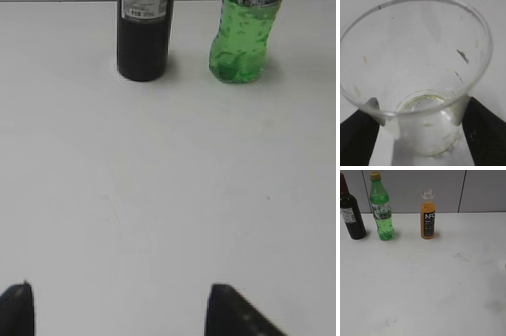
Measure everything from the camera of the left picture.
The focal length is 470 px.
Depth aside, aligning with the wine bottle at (143, 28) needs a move of 3.1cm right and 5.8cm up.
The left-right offset of the green bottle at (244, 33) with respect to the end effector is 13.6cm right.
The distance from the camera to the green bottle at (244, 33) comes out to 49.1cm.
Projected onto the approach axis, the distance from the fingertips to the wine bottle at (143, 28) comes to 41.4cm.
